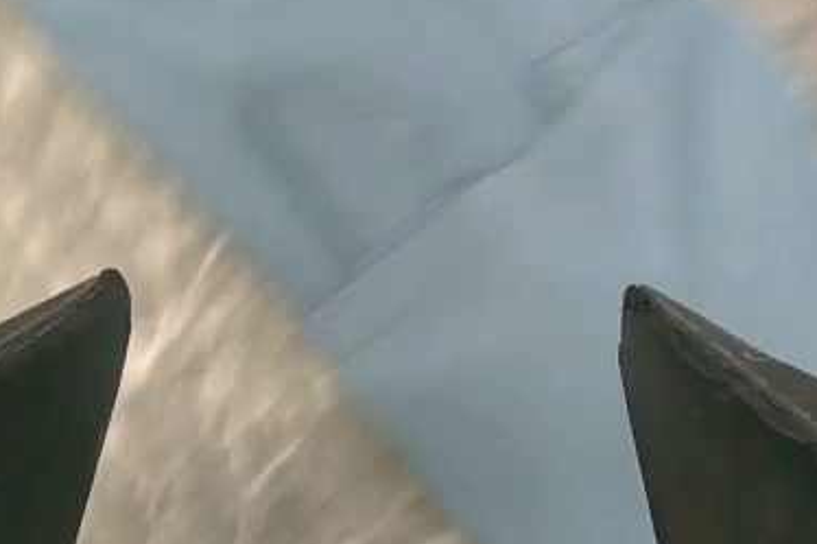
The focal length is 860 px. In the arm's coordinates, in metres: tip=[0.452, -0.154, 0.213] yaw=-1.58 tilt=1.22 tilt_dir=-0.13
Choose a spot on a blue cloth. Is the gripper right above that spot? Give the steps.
Blue cloth: pixel (464, 127)
Where the gripper would land: (231, 401)
Error right in the image ≈ 0.100 m
Error up in the image ≈ 0.131 m
Image right, in the arm's axes = (cos(yaw), sin(yaw)) = (cos(-1.58), sin(-1.58)) = (-0.009, -1.000)
Image up, in the arm's axes = (-sin(yaw), cos(yaw)) = (1.000, -0.009)
Move = error right × image right + error up × image up = 0.100 × (-0.009, -1.000) + 0.131 × (1.000, -0.009) = (0.130, -0.101) m
Goal = tip + move = (0.452, -0.154) + (0.130, -0.101) = (0.582, -0.255) m
Length of the move = √(0.130² + (-0.101)²) = 0.165 m
Lined up (within 0.02 m)? 0.165 ≥ 0.02, so no
